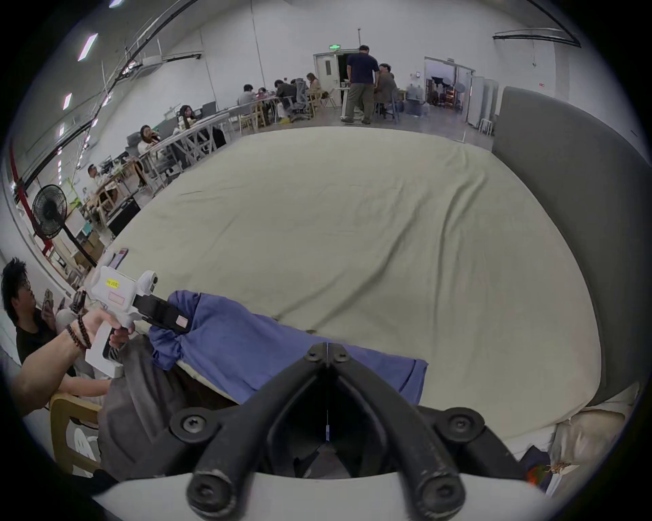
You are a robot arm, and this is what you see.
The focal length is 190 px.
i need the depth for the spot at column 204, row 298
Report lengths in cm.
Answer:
30.9 cm
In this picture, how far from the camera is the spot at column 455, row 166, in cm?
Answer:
63.5 cm
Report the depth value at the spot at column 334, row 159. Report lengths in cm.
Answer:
70.4 cm
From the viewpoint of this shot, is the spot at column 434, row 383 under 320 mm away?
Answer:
Yep
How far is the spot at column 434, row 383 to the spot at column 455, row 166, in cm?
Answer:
81.7 cm
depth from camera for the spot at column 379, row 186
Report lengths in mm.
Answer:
540 mm
